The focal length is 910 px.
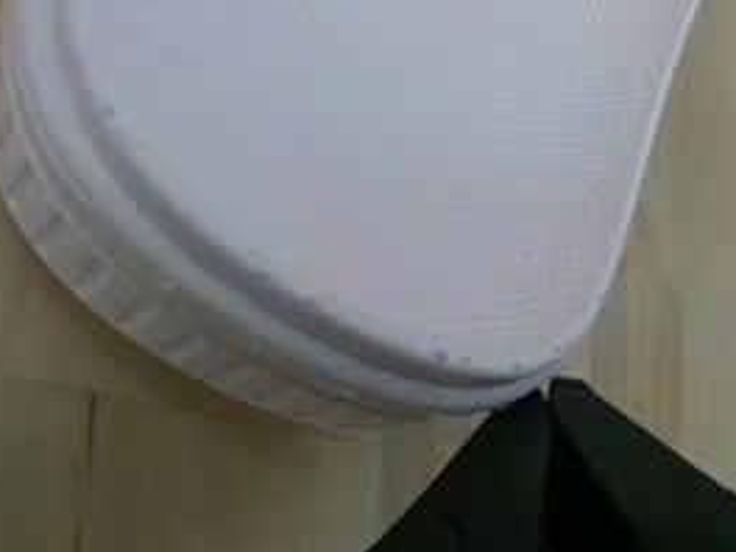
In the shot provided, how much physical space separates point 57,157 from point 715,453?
5.15 inches

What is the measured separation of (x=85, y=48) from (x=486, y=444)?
0.052 meters

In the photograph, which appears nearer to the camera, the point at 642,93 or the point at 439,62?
the point at 439,62

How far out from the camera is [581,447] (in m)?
0.084

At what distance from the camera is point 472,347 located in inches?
4.07

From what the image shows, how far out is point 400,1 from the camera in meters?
0.109

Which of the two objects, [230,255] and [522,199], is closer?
[230,255]

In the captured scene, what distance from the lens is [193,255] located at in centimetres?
8.8

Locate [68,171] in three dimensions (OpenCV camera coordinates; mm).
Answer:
(-27, -9, 85)

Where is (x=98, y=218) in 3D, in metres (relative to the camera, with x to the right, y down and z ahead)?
(-0.025, -0.005, 0.086)

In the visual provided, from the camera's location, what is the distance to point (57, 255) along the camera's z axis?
0.094 metres

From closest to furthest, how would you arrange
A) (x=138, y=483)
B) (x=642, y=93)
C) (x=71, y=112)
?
(x=71, y=112) < (x=138, y=483) < (x=642, y=93)

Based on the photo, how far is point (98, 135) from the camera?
0.274 ft

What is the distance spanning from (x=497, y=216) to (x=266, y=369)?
0.112 feet

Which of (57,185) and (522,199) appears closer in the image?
(57,185)

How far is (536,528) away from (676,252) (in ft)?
0.374

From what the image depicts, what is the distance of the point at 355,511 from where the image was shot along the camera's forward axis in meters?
0.123

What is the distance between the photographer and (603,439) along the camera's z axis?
0.284ft

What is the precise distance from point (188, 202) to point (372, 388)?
0.029m

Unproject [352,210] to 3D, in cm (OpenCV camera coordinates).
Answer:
(-0.1, -0.7, 9.8)

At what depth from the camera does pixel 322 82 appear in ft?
0.325

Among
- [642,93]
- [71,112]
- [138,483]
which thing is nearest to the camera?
[71,112]
